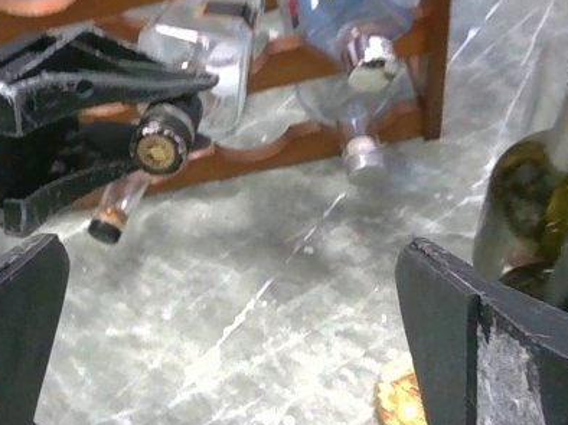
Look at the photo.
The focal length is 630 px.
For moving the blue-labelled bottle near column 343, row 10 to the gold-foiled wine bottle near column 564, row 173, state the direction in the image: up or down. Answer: down
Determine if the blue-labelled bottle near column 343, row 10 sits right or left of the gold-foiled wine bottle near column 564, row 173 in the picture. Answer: left
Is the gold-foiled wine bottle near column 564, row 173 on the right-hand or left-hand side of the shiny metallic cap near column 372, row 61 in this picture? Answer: right
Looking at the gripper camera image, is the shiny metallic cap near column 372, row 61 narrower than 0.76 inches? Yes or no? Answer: no
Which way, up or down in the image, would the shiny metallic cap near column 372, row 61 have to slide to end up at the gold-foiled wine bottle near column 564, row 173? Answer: down
